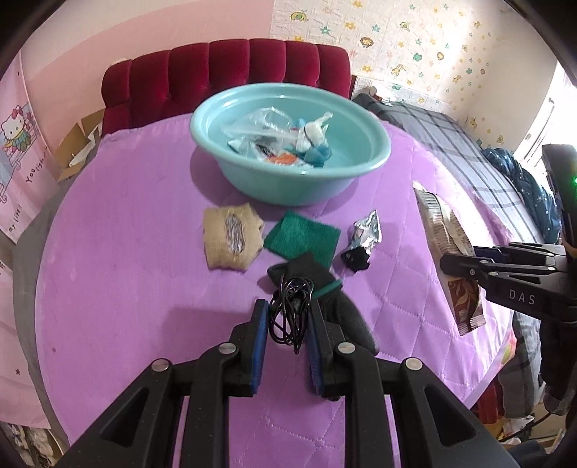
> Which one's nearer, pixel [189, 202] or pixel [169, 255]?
pixel [169, 255]
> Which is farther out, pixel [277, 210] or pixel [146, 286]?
pixel [277, 210]
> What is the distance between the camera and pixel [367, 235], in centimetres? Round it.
approx. 25 centimetres
